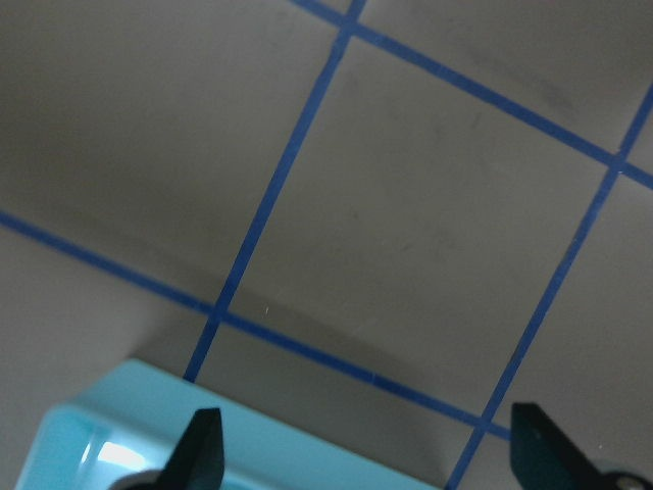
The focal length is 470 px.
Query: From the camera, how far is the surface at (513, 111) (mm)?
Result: 369 millimeters.
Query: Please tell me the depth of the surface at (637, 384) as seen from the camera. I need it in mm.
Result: 402 millimeters.
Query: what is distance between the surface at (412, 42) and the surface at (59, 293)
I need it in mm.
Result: 335 millimeters.
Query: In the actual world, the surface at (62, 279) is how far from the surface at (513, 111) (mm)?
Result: 375 millimeters.
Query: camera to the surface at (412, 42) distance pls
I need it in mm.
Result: 359 millimeters.
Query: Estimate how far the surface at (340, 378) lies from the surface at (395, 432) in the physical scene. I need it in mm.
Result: 67 millimeters.
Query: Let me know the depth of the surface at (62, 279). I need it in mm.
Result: 366 millimeters.
